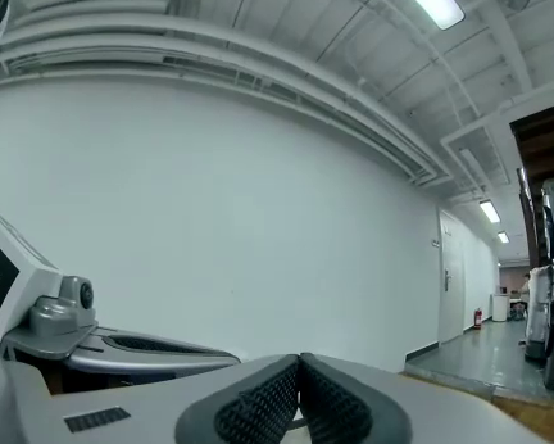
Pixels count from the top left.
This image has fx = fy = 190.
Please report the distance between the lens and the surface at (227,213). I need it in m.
1.217
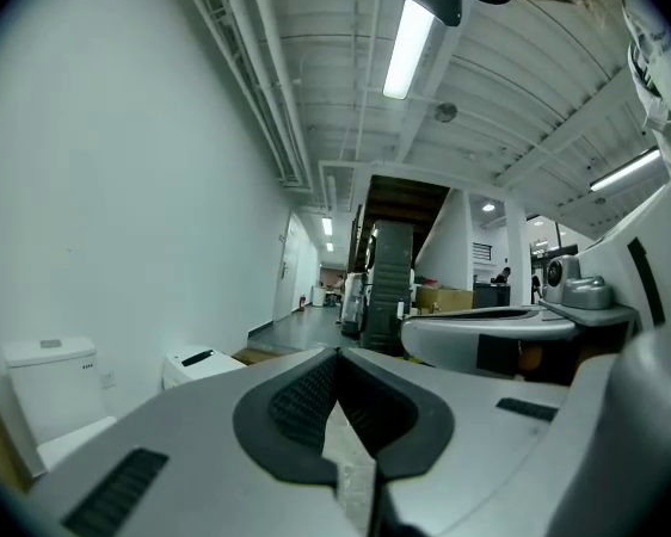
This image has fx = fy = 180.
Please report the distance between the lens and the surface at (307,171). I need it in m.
2.043
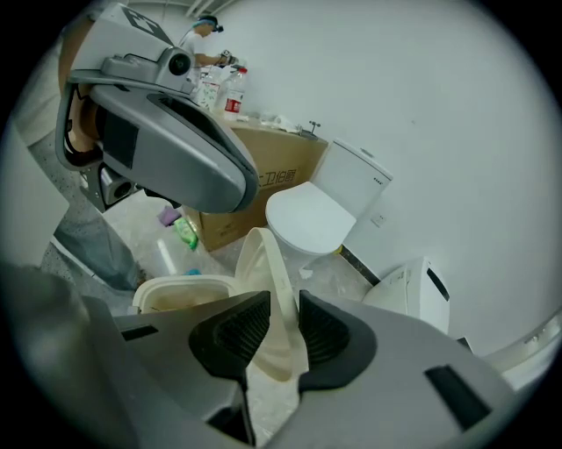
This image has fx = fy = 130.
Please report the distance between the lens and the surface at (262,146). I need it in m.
0.490
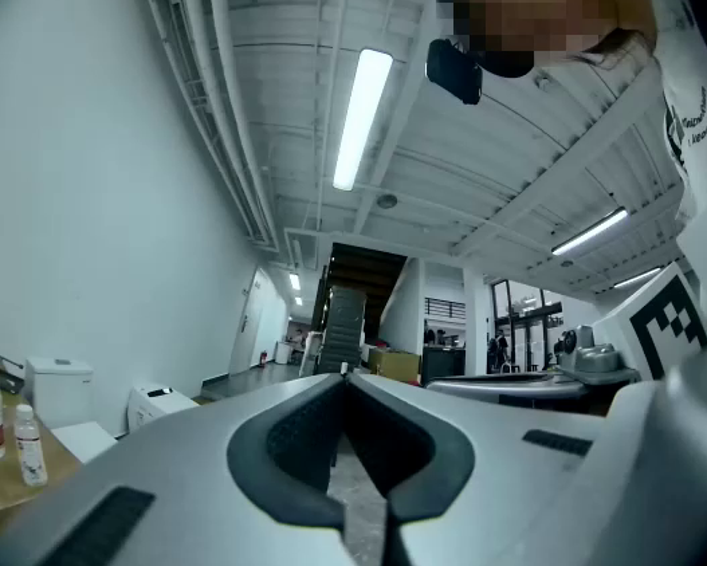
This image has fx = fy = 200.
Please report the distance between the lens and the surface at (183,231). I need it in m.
1.376
